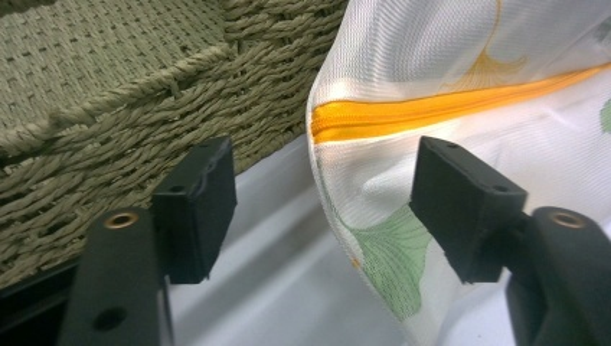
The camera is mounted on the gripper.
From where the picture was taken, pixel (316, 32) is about 14.5cm away.
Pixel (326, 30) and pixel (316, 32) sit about 0.7cm from each other.
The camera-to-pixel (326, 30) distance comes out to 14.9cm.
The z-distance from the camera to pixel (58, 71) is 21.7cm.
